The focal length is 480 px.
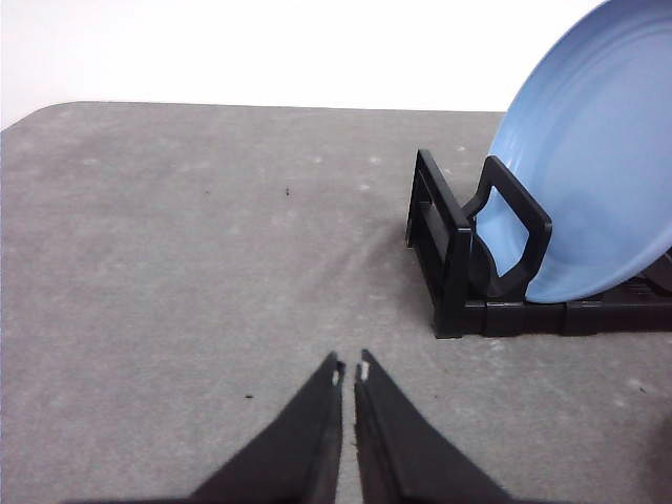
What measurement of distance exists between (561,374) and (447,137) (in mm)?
407

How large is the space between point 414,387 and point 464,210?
0.17 m

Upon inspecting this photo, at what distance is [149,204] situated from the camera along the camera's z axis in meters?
0.44

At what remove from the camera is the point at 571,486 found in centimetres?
22.0

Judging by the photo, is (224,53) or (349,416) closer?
(349,416)

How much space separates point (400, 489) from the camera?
0.227 feet

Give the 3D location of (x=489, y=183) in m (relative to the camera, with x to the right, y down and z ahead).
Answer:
(0.105, -0.051, 0.356)

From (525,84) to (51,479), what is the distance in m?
0.39

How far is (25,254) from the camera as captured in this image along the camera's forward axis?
36.4cm

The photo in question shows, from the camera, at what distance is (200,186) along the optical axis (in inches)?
18.67

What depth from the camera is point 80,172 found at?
0.49 meters

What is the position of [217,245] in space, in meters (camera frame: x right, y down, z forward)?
(-0.106, -0.005, 0.383)

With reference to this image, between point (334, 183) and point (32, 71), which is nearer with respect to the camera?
point (334, 183)

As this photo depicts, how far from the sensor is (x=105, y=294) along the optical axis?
326mm

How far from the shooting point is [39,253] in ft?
1.20

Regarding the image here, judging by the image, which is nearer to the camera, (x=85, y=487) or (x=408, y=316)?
(x=85, y=487)

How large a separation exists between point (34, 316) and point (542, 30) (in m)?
0.69

